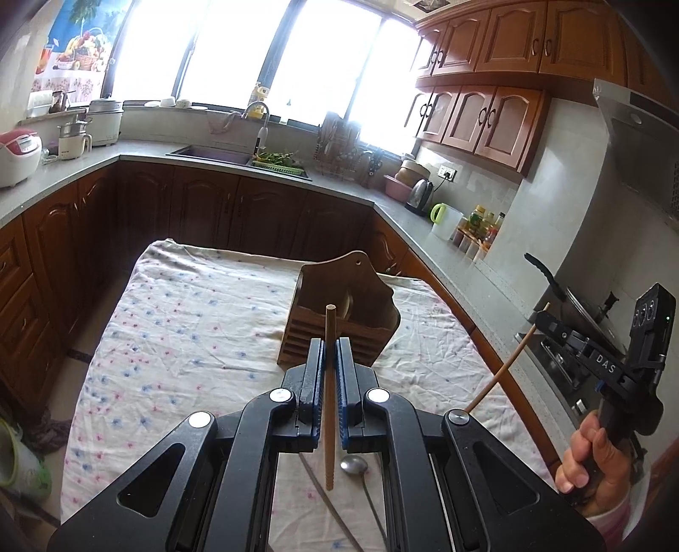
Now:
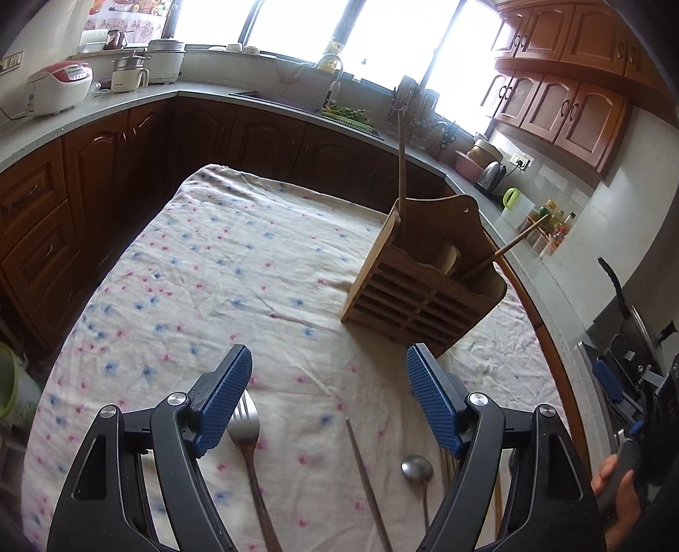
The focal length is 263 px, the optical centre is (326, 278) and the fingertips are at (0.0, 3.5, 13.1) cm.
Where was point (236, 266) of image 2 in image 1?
[191, 332]
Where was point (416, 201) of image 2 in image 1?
[316, 264]
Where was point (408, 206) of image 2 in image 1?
[307, 270]
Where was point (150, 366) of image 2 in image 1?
[144, 416]
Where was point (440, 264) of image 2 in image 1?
[340, 311]
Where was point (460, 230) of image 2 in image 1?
[356, 279]
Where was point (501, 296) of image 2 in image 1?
[396, 324]
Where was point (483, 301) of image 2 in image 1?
[381, 332]
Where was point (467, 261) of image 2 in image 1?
[367, 302]
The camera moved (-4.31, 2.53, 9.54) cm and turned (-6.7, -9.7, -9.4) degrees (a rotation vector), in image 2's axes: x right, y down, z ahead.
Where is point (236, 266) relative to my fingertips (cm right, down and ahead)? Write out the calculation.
Match in image 1: (191, 332)
Lens distortion: too large to triangulate
Depth by eye ~ 30.9 cm
Right of the camera ~ -11.1 cm
Down from the camera ~ -1.6 cm
Offset = (right, down, depth) - fingertips = (-11.1, -1.6, 30.9) - (0.0, 3.5, 13.1) = (-11.1, -5.1, 17.8) cm
Would the fingertips close on that exact spot? no
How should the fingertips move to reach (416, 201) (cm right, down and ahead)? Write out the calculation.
Match in image 1: (316, 264)
Lens distortion: too large to triangulate
Depth by eye ~ 26.4 cm
Right of the camera ~ 9.8 cm
Down from the camera ~ -8.4 cm
Offset = (right, down, depth) - fingertips = (9.8, -8.4, 26.4) - (0.0, 3.5, 13.1) = (9.8, -11.9, 13.3) cm
Would the fingertips close on that exact spot? no
